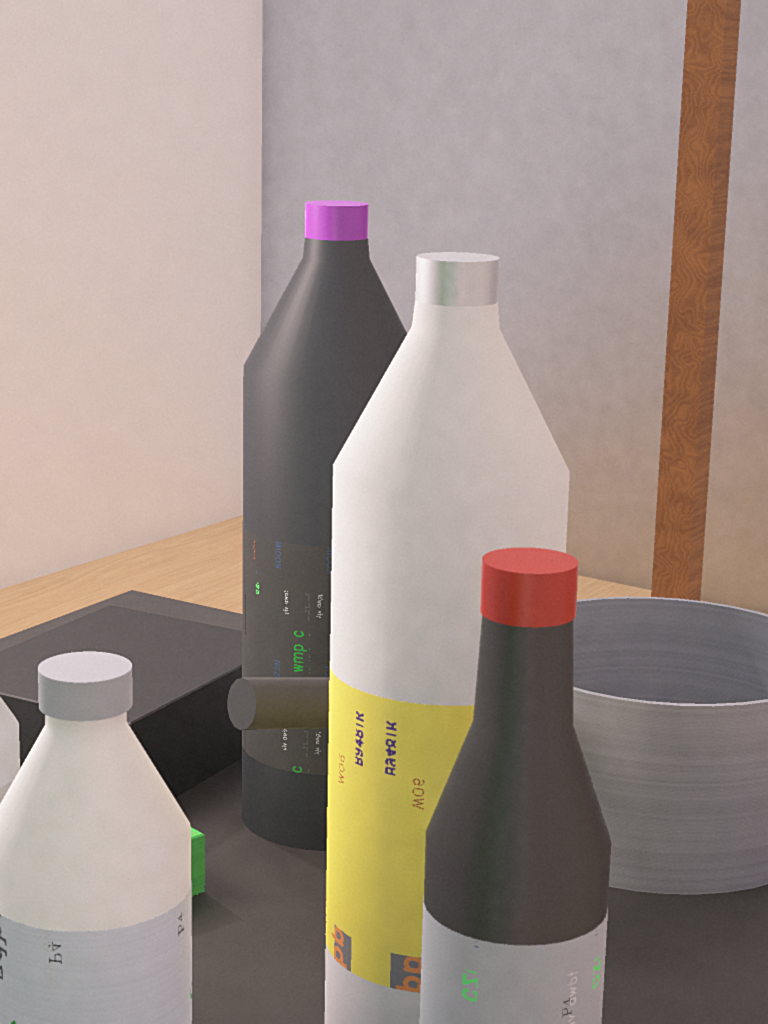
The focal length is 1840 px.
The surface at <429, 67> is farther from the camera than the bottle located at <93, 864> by four hundred one centimetres.
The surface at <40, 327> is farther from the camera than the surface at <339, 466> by three hundred sixty-nine centimetres.
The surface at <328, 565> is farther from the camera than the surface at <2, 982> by twenty-seven centimetres.
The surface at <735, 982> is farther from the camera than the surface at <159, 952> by nineteen centimetres.
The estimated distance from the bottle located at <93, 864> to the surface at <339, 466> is eighteen centimetres.
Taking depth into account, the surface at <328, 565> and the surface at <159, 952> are thirty centimetres apart.
